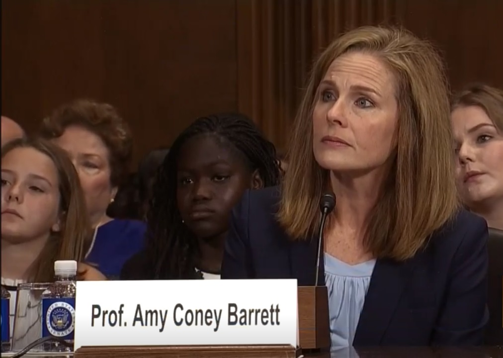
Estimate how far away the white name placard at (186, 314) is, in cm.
643.6
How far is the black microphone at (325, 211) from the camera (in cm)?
672.0
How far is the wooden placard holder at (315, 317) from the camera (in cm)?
657.2
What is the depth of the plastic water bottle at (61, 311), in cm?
662.3
